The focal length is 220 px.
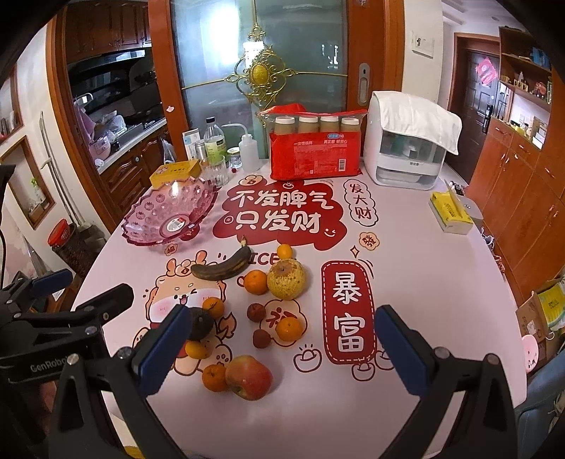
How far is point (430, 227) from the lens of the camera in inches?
19.37

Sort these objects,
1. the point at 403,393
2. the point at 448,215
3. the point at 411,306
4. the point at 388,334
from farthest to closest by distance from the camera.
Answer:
the point at 448,215
the point at 411,306
the point at 403,393
the point at 388,334

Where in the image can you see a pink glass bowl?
[169, 213]

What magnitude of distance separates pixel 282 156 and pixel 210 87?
0.42m

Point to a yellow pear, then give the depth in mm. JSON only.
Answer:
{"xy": [286, 278], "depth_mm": 347}

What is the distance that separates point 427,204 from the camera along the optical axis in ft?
1.83

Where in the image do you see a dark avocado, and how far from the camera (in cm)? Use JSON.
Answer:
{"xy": [201, 323], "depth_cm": 28.9}

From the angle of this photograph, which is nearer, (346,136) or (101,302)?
(101,302)

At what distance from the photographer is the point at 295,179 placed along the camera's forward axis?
656mm

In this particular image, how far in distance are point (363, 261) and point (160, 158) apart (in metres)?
1.98

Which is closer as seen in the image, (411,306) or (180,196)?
(411,306)

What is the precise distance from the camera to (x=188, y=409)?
24.2 cm

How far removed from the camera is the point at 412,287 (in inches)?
14.82

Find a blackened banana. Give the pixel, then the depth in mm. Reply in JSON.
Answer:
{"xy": [222, 266], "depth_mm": 405}

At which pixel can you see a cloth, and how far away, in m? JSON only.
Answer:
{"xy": [418, 116], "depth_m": 0.429}

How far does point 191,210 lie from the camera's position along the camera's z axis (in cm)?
55.4

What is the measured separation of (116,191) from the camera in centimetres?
117.7

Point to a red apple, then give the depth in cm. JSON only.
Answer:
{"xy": [249, 376], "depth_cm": 23.7}

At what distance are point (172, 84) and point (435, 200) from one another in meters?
0.98

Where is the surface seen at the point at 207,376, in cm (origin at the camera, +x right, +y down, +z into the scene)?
(-11.0, 19.3, 25.6)

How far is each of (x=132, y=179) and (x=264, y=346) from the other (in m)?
1.68

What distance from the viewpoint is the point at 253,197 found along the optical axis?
1.970 feet

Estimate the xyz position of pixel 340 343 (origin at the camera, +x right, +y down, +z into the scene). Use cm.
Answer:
(9.3, 16.3, 31.9)
